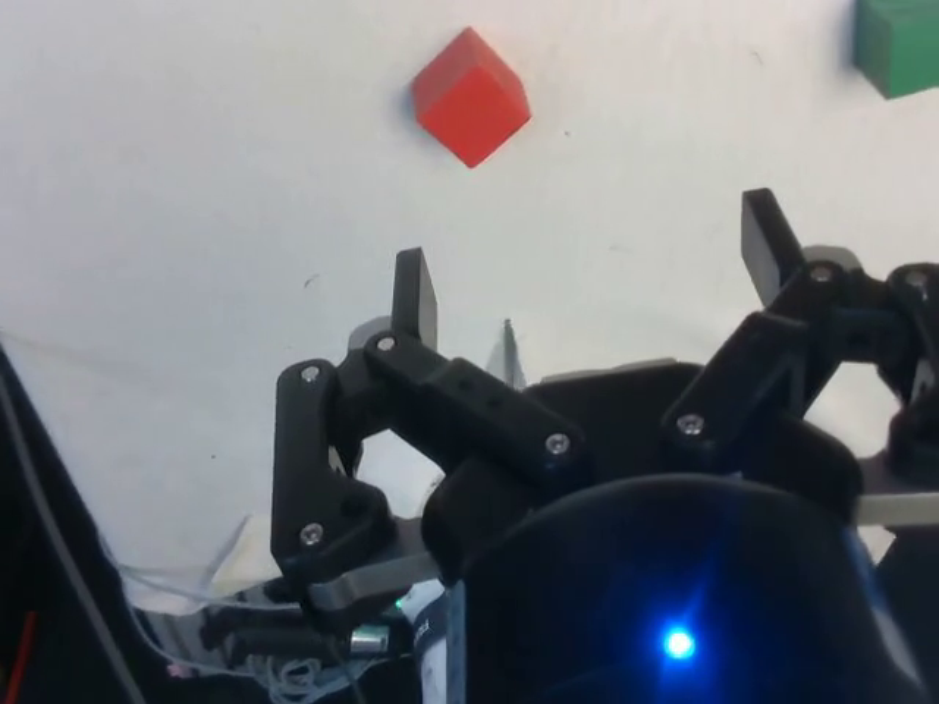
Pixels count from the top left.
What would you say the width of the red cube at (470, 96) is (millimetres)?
66
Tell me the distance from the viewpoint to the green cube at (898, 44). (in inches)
20.3
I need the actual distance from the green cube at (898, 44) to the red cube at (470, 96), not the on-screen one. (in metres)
0.248
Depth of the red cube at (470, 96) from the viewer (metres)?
0.512
